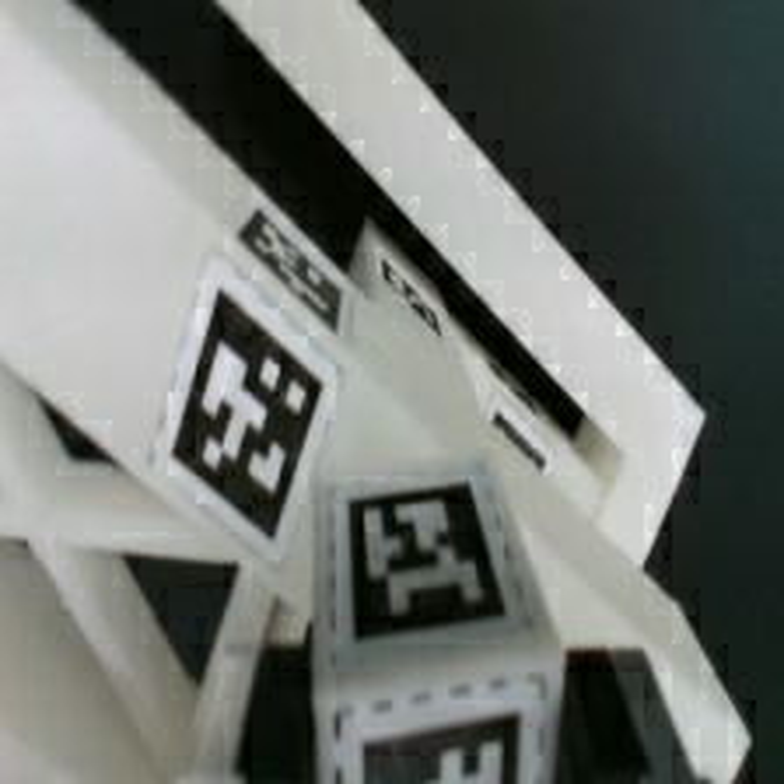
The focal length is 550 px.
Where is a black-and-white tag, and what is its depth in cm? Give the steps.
Location: (250, 400)
Edge pixels: (175, 389), (322, 433)
Size in pixels = √((322 - 175)² + (433 - 389)²) = 153 px
Actual size ≈ 2.6 cm
Distance = focal length × actual size / size in pixels = 550 × 2.6 / 153 = 9.3 cm
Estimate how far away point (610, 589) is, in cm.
12.4
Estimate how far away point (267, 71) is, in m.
0.182
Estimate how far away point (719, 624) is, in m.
0.235
